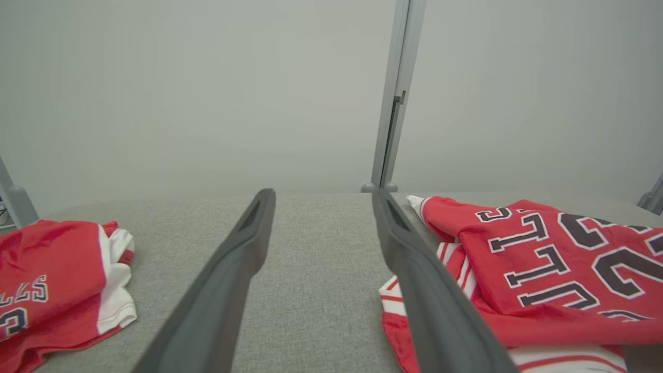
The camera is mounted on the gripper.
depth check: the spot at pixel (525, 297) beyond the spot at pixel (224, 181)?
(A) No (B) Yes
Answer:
(A)
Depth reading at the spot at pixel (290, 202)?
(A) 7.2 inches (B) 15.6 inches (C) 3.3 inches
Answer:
(B)
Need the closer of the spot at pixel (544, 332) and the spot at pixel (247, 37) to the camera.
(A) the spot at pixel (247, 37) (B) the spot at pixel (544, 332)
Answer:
(B)
